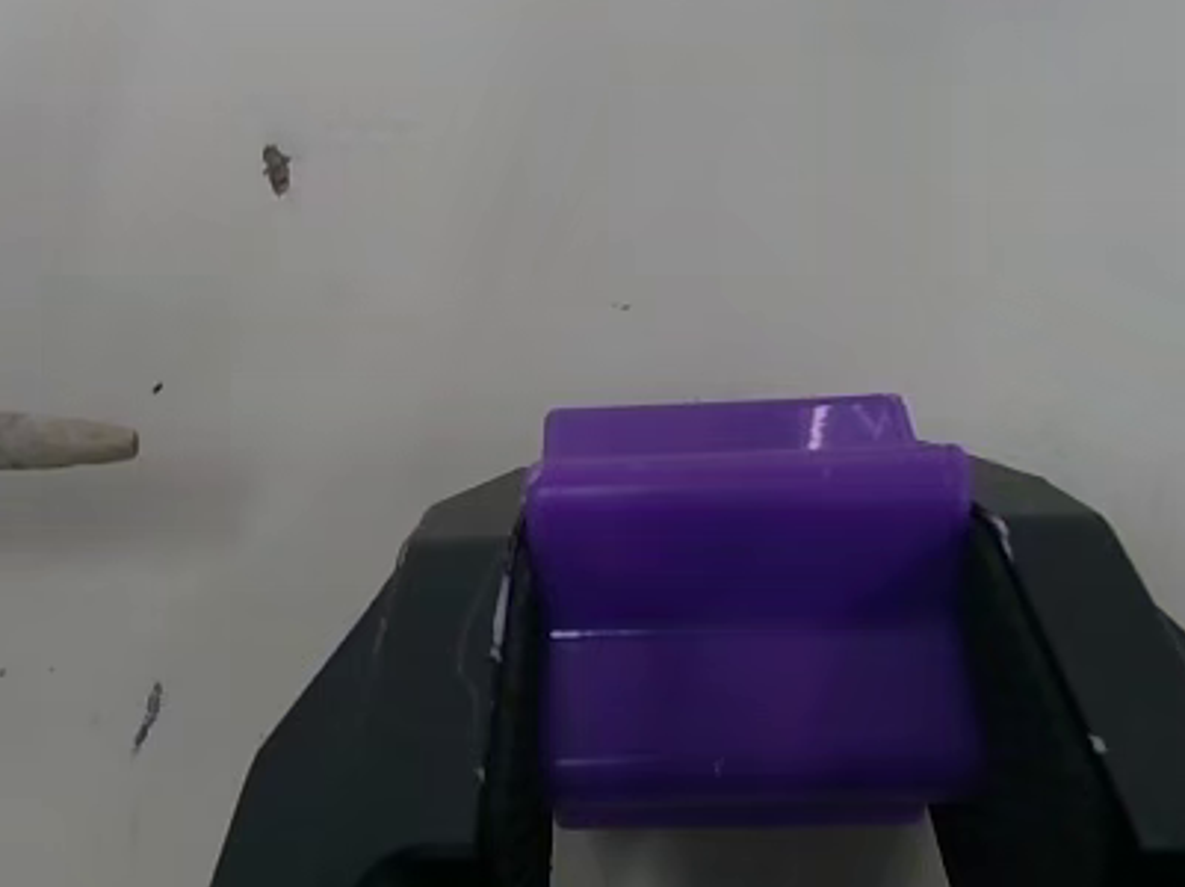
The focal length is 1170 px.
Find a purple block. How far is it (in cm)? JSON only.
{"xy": [743, 557], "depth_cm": 7.8}
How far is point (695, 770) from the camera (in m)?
0.076
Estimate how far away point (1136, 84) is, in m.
0.121
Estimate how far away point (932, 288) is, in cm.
11.3
